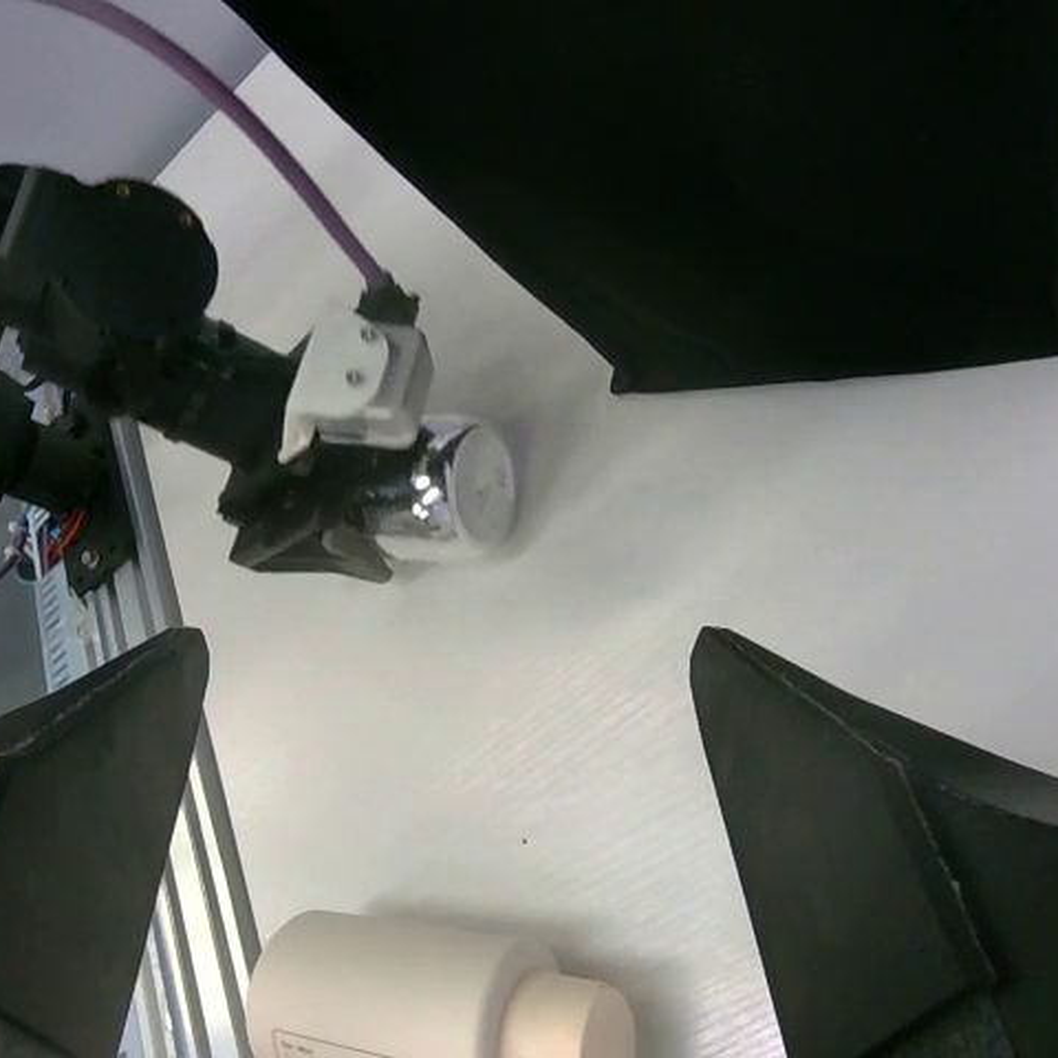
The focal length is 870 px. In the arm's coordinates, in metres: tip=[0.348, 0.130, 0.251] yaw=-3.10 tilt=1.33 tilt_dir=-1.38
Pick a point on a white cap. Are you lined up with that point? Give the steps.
White cap: at (563, 1015)
Spot straight below the gripper: (783, 798)
Error right in the picture ≈ -0.076 m
Error up in the picture ≈ -0.074 m
Picture right, in the arm's axes = (cos(yaw), sin(yaw)) = (cos(-3.10), sin(-3.10)) = (-0.999, -0.042)
Picture up, in the arm's axes = (-sin(yaw), cos(yaw)) = (0.042, -0.999)
Move = error right × picture right + error up × picture up = -0.076 × (-0.999, -0.042) + (-0.074) × (0.042, -0.999) = (0.073, 0.077) m
Target = tip + move = (0.348, 0.130) + (0.073, 0.077) = (0.421, 0.207) m
Length of the move = √(0.073² + 0.077²) = 0.106 m
Lined up (within 0.02 m)? 0.106 ≥ 0.02, so no
